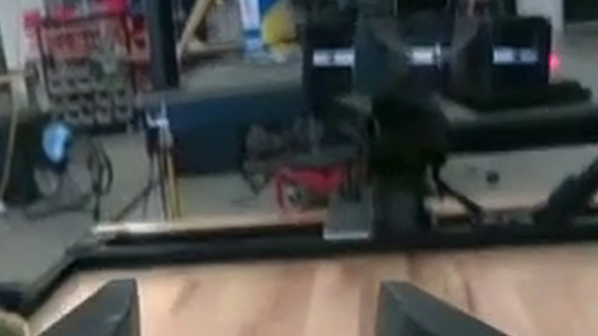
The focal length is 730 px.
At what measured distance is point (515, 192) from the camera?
0.802m

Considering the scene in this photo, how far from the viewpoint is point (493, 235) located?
0.689 m

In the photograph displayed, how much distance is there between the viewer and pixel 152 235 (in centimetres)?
75.9

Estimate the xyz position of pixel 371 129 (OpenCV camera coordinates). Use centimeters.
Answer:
(6.8, -3.8, 74.3)

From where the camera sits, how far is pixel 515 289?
0.588 meters

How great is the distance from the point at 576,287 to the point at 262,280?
9.47 inches

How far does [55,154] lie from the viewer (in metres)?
3.441

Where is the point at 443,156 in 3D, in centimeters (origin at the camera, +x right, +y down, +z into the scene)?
(14.1, -1.1, 76.4)

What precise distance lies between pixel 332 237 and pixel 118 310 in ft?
2.002

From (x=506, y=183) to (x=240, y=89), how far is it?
43.0cm

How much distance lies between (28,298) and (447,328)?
0.619 metres

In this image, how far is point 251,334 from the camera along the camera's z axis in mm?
529

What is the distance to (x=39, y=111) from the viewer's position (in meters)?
3.494

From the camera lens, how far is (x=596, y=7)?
415.6 cm

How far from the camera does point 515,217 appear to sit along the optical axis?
71.4 centimetres

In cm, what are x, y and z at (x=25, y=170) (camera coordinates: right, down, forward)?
(-134.6, 1.0, 345.3)

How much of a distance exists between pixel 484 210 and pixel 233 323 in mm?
307

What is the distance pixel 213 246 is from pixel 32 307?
180mm
